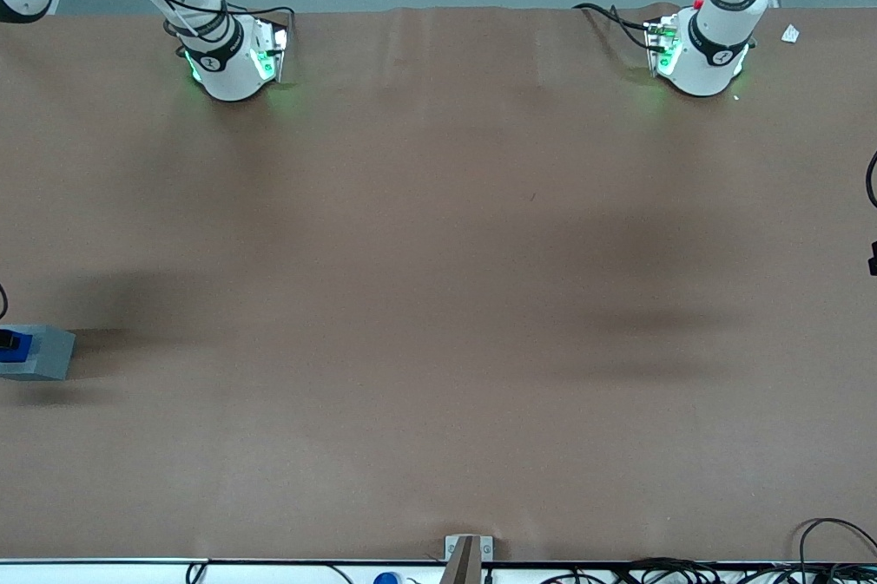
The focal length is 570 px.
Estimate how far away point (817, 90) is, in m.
1.279
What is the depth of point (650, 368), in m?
1.060
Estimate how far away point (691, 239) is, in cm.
115.4
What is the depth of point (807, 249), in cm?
114.6
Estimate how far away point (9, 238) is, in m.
1.188
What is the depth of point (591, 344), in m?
1.082
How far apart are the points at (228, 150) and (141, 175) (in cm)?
19.0
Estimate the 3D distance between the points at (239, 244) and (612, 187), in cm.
78.4
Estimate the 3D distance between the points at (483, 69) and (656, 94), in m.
0.393
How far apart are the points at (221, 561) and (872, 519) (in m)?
1.100
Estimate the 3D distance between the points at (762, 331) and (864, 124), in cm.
55.5
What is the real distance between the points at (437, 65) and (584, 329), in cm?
68.4
